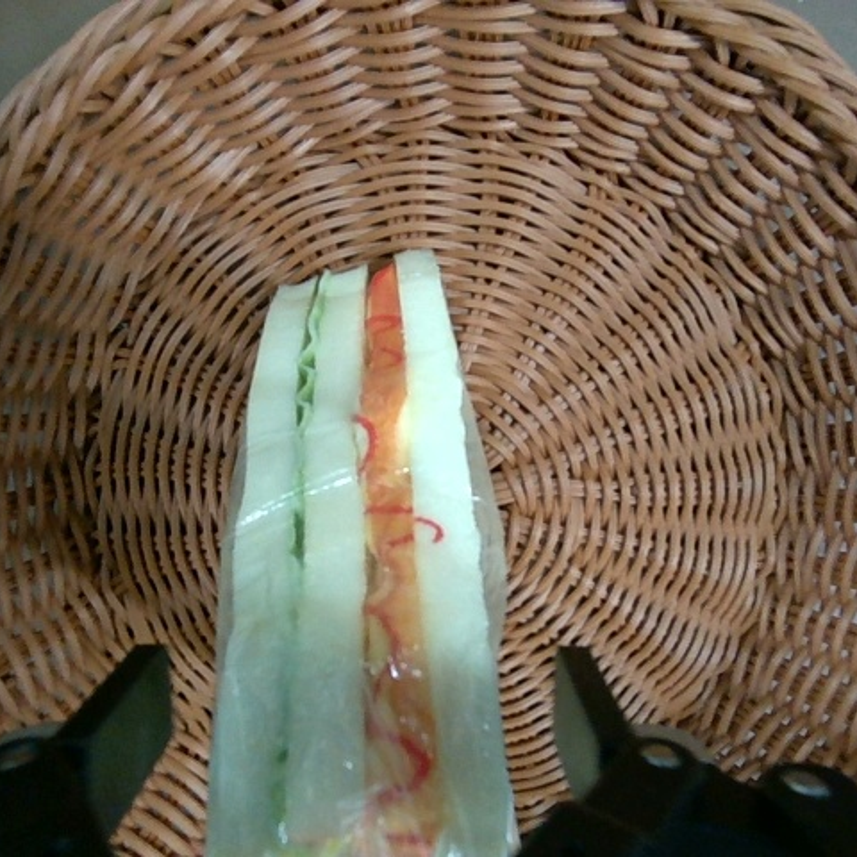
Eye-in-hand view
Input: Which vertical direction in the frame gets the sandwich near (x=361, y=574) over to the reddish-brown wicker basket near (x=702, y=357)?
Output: Up.
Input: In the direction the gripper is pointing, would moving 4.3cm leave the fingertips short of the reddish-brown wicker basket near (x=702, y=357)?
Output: Yes.
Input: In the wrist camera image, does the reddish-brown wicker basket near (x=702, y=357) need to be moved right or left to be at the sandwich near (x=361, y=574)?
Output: Left.
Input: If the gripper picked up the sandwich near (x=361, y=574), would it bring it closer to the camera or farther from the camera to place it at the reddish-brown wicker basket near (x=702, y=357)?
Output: Farther.
